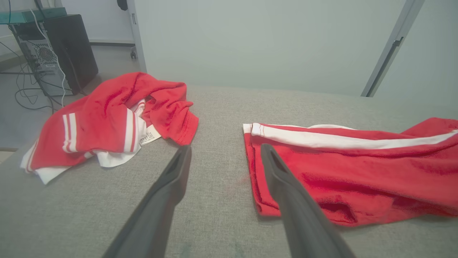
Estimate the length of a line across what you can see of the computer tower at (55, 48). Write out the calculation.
Physical size ≈ 46.7 cm
Endpoints: (46, 19), (70, 94)
Size in pixels = sqrt((70 - 46)^2 + (94 - 19)^2) = 79 px
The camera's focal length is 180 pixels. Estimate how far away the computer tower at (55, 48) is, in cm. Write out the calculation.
Depth = focal length * physical size / size in pixels = 180 * 46.7 / 79 = 106.4 cm
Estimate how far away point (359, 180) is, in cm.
18.3
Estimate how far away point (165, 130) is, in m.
0.272
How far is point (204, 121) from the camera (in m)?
0.303
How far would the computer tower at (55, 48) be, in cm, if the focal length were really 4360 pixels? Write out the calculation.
Depth = focal length * physical size / size in pixels = 4360 * 46.7 / 79 = 2577.4 cm
